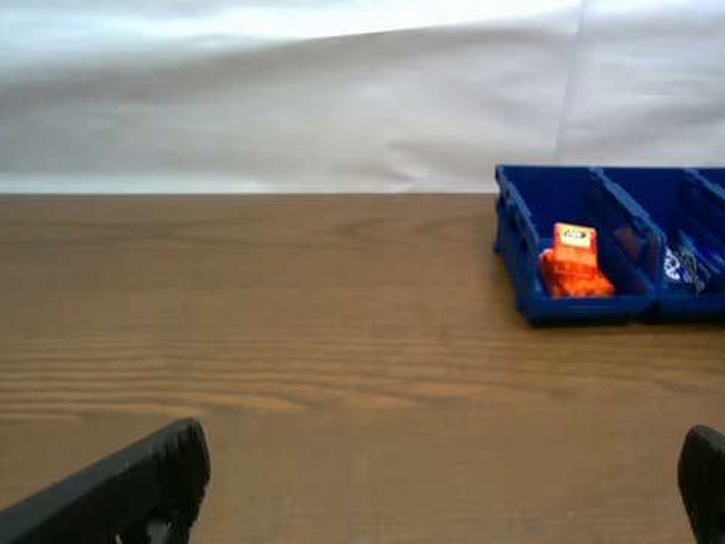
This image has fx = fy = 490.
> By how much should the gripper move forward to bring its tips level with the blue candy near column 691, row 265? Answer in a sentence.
The gripper's remaining advance to be level with the blue candy near column 691, row 265 is 32.9 cm.
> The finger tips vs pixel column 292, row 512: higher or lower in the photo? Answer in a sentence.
The finger tips are higher in the photo.
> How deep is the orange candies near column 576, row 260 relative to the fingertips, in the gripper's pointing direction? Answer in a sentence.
The orange candies near column 576, row 260 lie ahead of the gripper tips, along the gripper axis, by 30.0 cm.
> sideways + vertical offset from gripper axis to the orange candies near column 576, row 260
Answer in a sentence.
The sideways and vertical offset from the gripper's axis to the orange candies near column 576, row 260 is 9.8 cm right and 9.6 cm down.
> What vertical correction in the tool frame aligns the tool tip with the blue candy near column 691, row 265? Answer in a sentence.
For the arm to point straight at the blue candy near column 691, row 265, its up/down shift in gripper coordinates is 11.1 cm down.
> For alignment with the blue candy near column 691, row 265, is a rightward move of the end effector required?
Yep.
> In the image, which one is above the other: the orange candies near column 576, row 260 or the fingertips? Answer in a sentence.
The orange candies near column 576, row 260 appears above the fingertips in the image.
